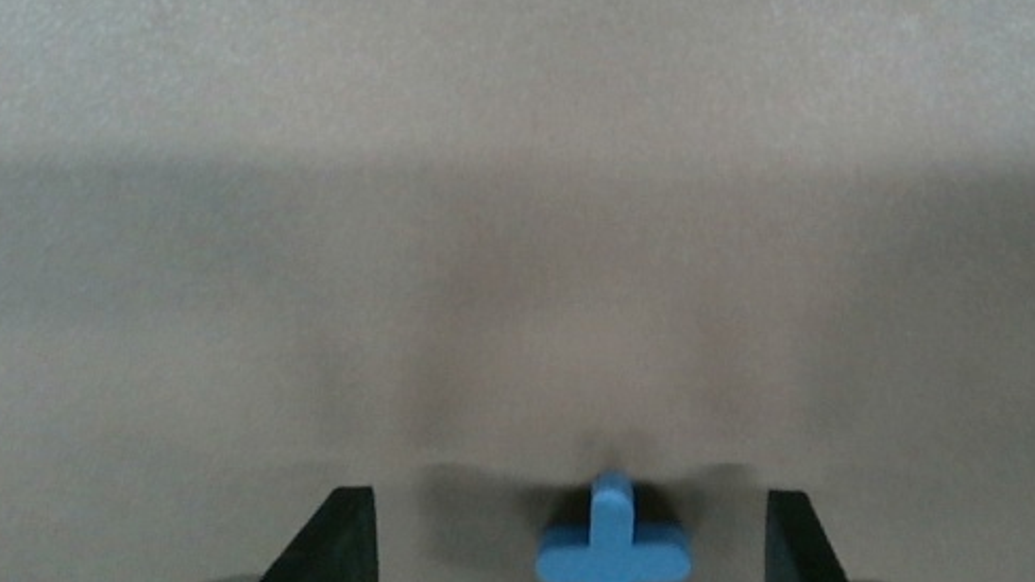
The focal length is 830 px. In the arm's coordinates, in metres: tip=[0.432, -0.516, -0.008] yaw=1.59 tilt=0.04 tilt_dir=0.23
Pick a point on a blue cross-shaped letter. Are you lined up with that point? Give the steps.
Blue cross-shaped letter: at (611, 555)
Where the gripper would land: (569, 549)
Gap right in the image ≈ 0.008 m
Gap up in the image ≈ 0.000 m
Image right, in the arm's axes = (cos(yaw), sin(yaw)) = (cos(1.59), sin(1.59)) = (-0.019, 1.000)
Image up, in the arm's axes = (-sin(yaw), cos(yaw)) = (-1.000, -0.019)
Move = gap right * image right + gap up * image up = 0.008 * (-0.019, 1.000) + 0.000 * (-1.000, -0.019) = (0.000, 0.008) m
New position = tip + move = (0.432, -0.516) + (0.000, 0.008) = (0.432, -0.508) m
Distance to move = sqrt(0.000^2 + 0.008^2) = 0.008 m
Lined up (within 0.02 m)? 0.008 < 0.02, so yes
